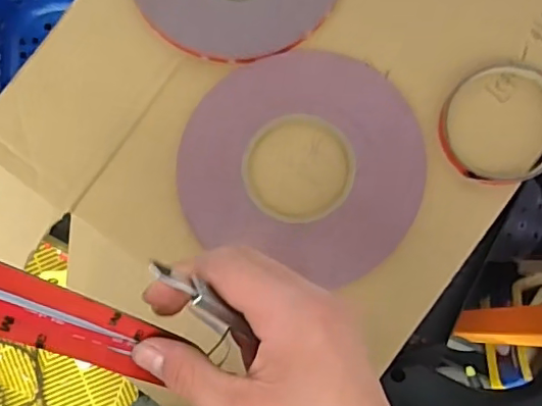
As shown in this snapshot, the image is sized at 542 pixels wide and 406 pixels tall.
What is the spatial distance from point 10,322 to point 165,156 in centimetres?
26.3

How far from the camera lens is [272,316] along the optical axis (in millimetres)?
245

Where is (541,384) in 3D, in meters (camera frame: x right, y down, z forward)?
(0.210, 0.145, 0.466)

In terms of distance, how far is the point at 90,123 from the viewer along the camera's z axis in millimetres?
443

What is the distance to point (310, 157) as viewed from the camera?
45.1 cm

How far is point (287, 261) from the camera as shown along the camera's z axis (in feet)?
1.413

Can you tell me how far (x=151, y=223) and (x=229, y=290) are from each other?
0.216 meters

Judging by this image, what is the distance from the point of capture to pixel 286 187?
0.446 meters

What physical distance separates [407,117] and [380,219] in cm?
7.7

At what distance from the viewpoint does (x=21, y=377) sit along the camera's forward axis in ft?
4.269

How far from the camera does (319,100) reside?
45.8cm

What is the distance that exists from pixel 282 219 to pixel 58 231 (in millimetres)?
173

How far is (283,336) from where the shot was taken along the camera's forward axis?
0.792 ft

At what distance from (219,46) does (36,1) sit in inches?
9.10

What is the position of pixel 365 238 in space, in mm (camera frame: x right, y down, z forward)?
(68, 28, 437)

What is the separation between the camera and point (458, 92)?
1.540ft

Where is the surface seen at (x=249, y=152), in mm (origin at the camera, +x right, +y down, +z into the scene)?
(-18, -36, 449)

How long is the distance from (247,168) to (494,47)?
205 mm
